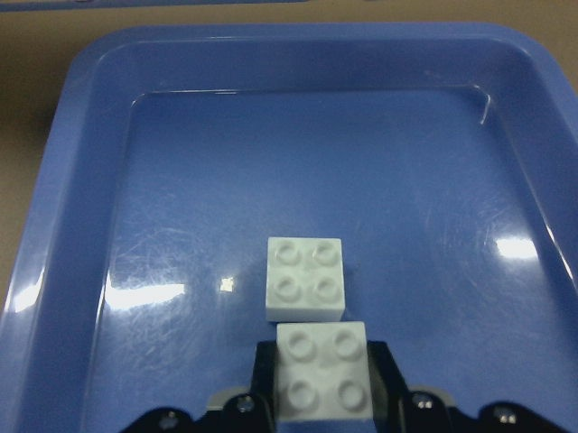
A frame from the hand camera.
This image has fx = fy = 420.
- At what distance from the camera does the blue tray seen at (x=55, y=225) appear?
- approximately 17.4 centimetres
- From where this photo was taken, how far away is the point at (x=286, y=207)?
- approximately 21.4 centimetres
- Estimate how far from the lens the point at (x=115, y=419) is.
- approximately 16.1 centimetres
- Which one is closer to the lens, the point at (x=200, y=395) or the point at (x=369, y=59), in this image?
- the point at (x=200, y=395)
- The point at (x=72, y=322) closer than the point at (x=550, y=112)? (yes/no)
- yes
